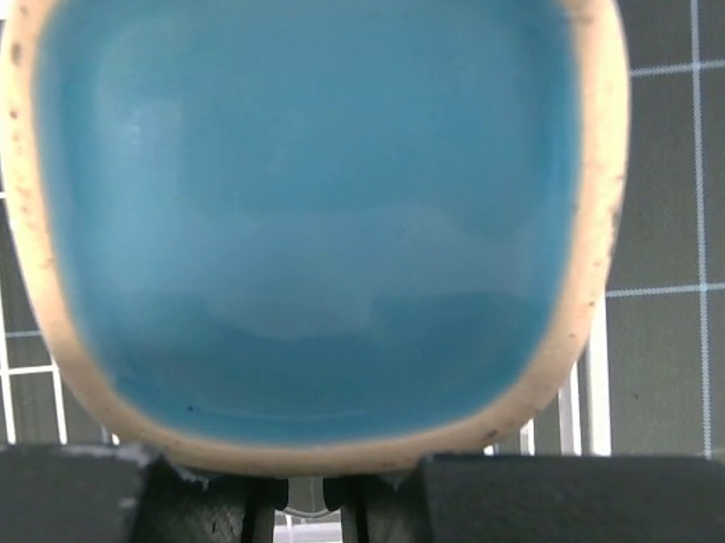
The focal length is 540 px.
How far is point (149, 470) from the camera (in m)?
0.035
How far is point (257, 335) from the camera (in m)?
0.068
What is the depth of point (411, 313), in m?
0.067
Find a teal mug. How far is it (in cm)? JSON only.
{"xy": [315, 194], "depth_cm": 6.5}
